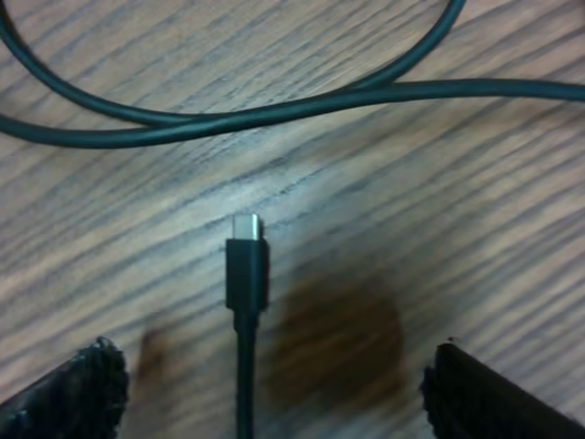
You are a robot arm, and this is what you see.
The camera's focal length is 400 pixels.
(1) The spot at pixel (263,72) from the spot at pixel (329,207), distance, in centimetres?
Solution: Approximately 4.7cm.
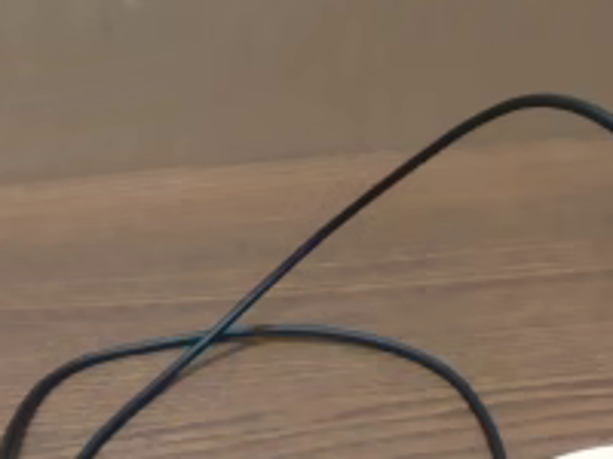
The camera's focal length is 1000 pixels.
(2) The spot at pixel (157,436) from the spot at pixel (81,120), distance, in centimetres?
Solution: Approximately 27.7cm.
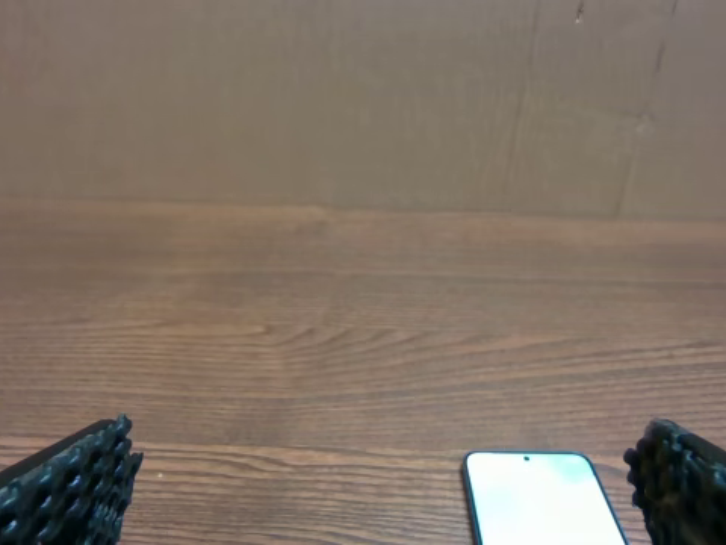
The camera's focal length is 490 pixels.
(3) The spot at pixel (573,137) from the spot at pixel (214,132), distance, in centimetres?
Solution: Approximately 43.1cm.
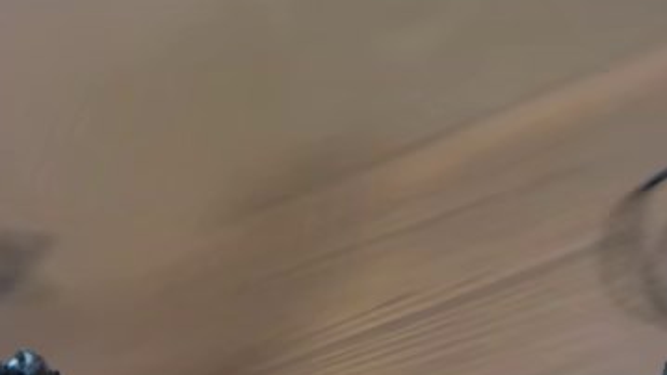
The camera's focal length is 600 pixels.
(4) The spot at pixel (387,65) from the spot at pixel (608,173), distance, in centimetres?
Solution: Approximately 27.8cm.
